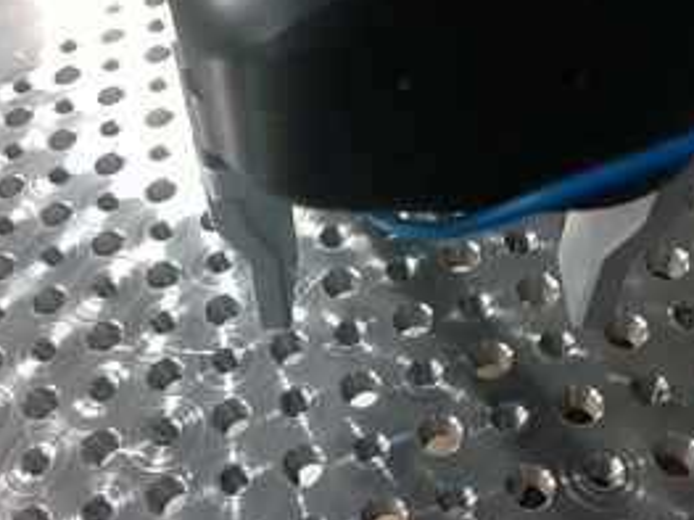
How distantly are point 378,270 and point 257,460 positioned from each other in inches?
2.04

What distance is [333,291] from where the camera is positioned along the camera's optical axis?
18.9 centimetres

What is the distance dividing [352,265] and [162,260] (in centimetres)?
4.8

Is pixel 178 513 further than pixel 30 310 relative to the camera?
No

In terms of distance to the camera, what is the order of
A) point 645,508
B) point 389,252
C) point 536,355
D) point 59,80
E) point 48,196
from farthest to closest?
point 59,80 → point 48,196 → point 389,252 → point 536,355 → point 645,508

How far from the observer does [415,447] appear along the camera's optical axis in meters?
0.160

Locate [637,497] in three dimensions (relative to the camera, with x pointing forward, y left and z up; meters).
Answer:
(0.146, -0.054, -0.044)

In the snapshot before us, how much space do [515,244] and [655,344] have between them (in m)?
0.039

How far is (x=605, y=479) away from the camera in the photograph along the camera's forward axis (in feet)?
0.491

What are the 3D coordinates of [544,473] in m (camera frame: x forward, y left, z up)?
(0.152, -0.038, -0.041)

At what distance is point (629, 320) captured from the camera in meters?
0.169

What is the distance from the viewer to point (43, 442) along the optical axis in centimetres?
17.6

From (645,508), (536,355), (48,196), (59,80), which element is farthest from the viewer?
(59,80)

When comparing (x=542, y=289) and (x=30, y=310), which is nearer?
(x=542, y=289)

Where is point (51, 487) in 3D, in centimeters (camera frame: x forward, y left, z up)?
(16.9, 6.2, -4.8)

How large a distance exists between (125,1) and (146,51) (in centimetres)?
3.0

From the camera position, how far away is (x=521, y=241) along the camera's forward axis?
18.5cm

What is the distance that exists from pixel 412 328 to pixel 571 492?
1.97 inches

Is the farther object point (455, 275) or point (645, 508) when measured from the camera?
point (455, 275)

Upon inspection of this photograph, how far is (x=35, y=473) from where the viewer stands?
0.172 meters

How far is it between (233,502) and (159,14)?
16.7cm

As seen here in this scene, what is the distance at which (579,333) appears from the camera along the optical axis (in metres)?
0.168

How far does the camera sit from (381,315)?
0.180 m
